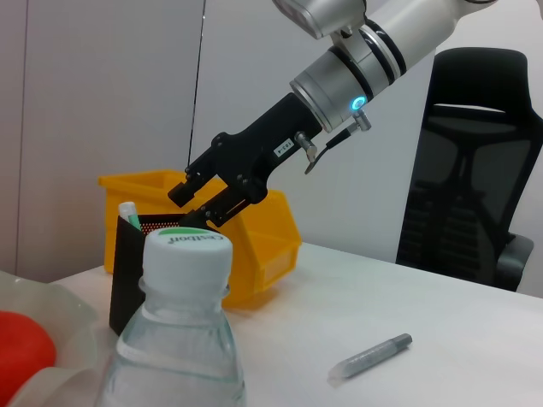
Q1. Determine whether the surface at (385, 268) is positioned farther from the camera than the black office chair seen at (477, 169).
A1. No.

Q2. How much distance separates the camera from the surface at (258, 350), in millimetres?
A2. Roughly 492 millimeters.

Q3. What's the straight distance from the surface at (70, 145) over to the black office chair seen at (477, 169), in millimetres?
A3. Roughly 1426 millimeters.

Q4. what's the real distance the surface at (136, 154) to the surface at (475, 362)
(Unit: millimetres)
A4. Roughly 537 millimeters.

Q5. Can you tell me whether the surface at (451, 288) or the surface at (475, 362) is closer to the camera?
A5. The surface at (475, 362).

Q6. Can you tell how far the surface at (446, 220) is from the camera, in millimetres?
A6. Roughly 1712 millimeters.

